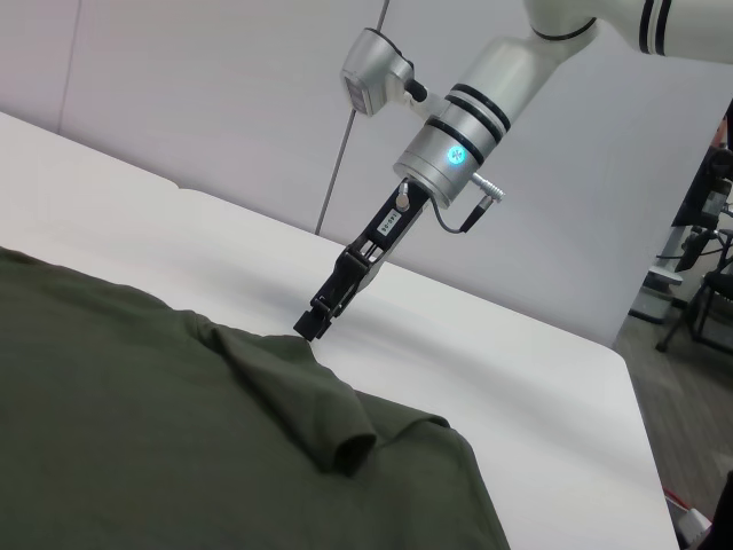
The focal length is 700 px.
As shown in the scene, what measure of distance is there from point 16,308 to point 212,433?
0.178 metres

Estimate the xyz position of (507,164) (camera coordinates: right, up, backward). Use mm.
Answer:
(173, 134, -815)

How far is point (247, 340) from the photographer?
0.537 meters

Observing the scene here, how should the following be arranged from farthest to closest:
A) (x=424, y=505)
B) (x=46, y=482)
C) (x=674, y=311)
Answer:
(x=674, y=311) → (x=424, y=505) → (x=46, y=482)

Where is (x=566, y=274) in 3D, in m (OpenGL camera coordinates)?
(0.246, 0.006, -0.832)

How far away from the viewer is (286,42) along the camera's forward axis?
82.9 cm

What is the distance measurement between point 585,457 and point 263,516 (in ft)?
0.961

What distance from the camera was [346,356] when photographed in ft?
1.936

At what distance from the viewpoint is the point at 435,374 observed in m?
0.613

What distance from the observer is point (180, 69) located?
2.845 ft

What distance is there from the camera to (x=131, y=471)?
0.376 metres

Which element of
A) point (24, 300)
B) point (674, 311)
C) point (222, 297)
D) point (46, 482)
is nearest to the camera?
point (46, 482)

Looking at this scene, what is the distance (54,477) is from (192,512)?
72mm

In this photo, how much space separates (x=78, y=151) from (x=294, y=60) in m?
0.298

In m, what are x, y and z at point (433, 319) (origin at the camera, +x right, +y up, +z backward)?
(0.079, -0.042, -0.735)

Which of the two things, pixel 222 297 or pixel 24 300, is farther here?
pixel 222 297

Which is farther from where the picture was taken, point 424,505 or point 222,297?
point 222,297

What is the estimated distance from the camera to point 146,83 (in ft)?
2.894

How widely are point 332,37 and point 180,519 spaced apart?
0.615 metres

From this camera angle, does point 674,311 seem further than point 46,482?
Yes

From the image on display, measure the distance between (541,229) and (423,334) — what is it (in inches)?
9.14

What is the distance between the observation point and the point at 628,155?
2.549 feet

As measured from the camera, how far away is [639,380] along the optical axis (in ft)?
9.196
